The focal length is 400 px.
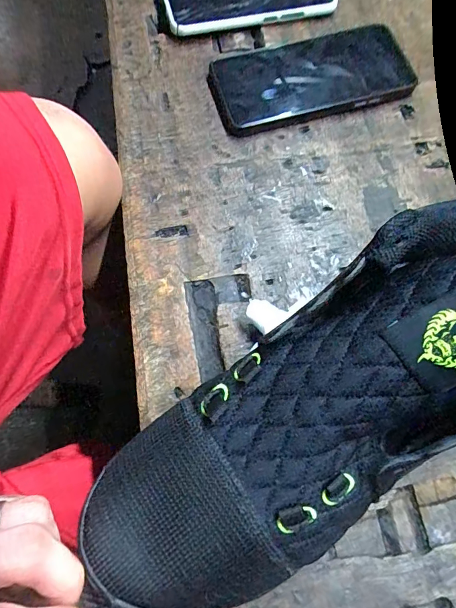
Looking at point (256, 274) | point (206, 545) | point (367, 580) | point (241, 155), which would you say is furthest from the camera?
point (241, 155)

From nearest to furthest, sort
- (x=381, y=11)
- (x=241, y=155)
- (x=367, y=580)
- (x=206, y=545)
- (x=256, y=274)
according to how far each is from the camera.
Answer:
(x=206, y=545) → (x=367, y=580) → (x=256, y=274) → (x=241, y=155) → (x=381, y=11)

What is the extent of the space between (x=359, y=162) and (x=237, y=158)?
10.2 cm

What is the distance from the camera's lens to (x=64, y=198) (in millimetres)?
243

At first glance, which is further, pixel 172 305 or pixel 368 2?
pixel 368 2

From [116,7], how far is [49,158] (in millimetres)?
255

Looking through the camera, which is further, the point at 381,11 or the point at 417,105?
the point at 381,11

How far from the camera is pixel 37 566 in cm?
15.2

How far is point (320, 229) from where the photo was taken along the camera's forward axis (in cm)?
31.0

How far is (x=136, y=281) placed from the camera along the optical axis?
0.29 m

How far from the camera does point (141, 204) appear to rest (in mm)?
311

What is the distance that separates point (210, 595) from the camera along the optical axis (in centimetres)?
18.7

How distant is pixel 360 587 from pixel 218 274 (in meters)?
0.21

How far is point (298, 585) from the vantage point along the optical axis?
0.759ft

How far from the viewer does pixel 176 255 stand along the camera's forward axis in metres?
0.30

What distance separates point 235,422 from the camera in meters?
0.20

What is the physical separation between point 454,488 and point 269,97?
32.4 centimetres

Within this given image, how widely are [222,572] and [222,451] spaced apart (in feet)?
0.18

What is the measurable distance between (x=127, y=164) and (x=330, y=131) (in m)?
0.17

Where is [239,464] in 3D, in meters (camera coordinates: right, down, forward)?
(0.006, 0.077, 0.191)

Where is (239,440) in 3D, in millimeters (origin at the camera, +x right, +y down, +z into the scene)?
(6, 66, 193)

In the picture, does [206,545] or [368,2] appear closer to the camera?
[206,545]

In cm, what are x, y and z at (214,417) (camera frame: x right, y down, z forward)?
(-0.7, 5.7, 19.8)
